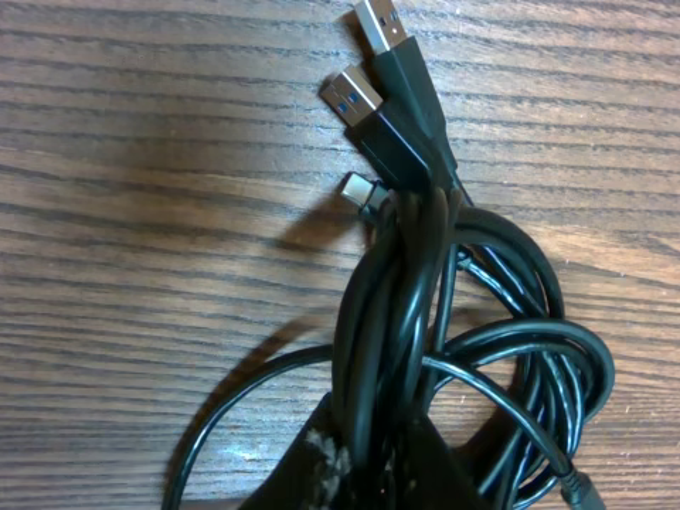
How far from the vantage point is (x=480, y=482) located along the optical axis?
0.146 m

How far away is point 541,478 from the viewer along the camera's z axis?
0.498 feet

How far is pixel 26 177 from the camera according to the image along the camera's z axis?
11.8 centimetres

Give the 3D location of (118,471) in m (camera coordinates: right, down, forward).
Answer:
(-0.064, 0.063, 0.139)

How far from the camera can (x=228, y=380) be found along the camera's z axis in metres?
0.138

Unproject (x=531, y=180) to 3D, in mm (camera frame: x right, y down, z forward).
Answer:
(61, -24, 141)

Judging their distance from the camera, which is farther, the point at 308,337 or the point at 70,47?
the point at 308,337

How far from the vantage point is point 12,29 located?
111mm

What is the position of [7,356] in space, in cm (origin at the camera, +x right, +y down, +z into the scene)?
(-8.6, 2.6, 12.7)

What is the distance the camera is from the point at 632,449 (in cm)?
17.3

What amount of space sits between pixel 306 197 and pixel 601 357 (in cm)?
10.2

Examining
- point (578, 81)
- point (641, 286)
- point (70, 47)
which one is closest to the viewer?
point (70, 47)

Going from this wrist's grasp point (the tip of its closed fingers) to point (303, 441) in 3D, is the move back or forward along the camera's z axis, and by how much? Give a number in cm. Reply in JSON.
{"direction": "back", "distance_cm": 2.3}

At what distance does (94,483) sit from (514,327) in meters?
0.130

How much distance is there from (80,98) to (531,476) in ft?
0.588

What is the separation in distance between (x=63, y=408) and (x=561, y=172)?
163 mm

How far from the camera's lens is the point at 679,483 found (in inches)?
7.16

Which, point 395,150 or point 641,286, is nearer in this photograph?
point 395,150

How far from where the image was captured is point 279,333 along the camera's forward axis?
0.138 meters

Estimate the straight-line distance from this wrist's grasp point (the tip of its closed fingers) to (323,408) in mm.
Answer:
15

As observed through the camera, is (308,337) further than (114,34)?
Yes

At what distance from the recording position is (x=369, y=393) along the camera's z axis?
0.080m

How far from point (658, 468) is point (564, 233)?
0.377 feet

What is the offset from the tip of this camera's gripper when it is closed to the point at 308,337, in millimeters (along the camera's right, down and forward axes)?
(-16, -9, 45)

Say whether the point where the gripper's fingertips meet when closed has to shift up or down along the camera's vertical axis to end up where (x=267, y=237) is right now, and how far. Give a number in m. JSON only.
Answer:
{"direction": "up", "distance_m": 0.039}

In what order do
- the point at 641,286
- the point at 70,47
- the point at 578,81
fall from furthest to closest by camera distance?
the point at 641,286 > the point at 578,81 > the point at 70,47

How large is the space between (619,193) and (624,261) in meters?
0.024
